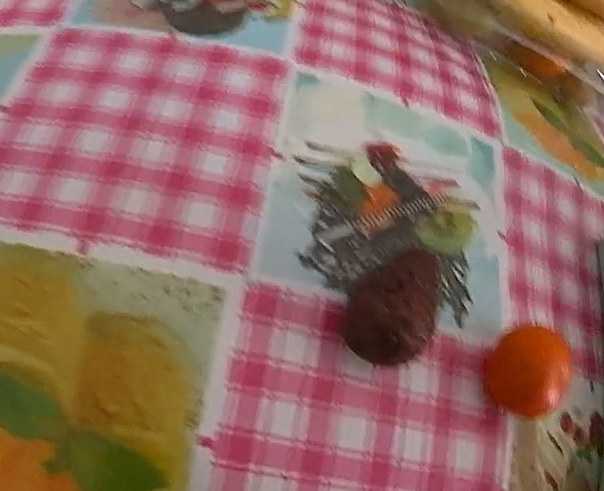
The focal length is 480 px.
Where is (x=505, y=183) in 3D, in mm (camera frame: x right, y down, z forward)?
(109, -39, 241)

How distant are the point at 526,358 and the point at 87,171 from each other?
184 mm

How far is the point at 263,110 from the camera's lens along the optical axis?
0.21 meters

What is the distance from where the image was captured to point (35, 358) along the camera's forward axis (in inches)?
5.38

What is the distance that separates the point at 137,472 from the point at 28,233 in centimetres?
9.7

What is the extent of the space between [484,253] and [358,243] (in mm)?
67

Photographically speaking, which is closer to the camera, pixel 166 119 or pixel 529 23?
pixel 166 119

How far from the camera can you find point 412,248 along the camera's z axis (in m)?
0.18

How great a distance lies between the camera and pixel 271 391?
156 mm

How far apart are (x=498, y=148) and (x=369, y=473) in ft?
0.62

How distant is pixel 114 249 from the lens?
0.16m

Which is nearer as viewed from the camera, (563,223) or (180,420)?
(180,420)

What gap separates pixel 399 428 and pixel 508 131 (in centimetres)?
19.0

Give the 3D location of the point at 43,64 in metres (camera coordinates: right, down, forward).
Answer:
(-0.118, -0.097, 0.196)

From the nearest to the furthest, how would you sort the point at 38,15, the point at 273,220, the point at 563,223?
the point at 273,220 → the point at 38,15 → the point at 563,223

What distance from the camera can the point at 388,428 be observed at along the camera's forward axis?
16.2 cm

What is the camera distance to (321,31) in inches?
9.89

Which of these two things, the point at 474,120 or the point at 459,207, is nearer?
the point at 459,207

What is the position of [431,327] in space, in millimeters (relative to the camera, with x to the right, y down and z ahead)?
(45, 26, 157)

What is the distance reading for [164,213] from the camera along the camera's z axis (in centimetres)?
17.5

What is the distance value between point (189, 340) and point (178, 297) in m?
0.02

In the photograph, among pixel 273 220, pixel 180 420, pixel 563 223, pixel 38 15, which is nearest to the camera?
pixel 180 420

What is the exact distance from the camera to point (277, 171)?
0.20 meters
